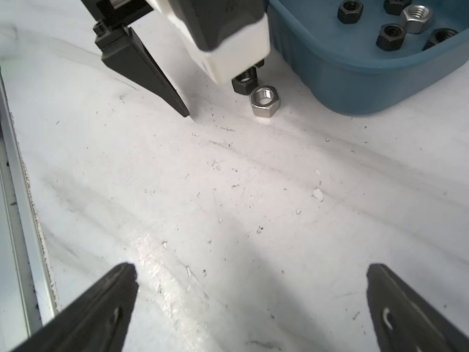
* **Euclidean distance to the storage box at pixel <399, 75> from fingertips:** 13.5 cm
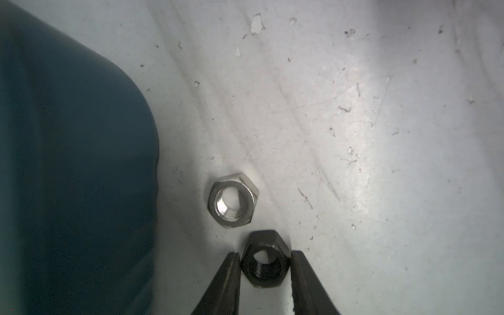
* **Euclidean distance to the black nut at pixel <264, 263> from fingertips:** 0.6 cm
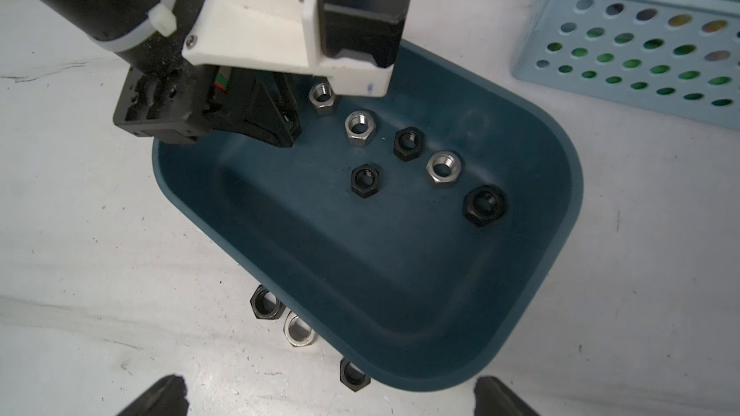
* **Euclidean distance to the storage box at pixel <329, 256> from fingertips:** 13.9 cm
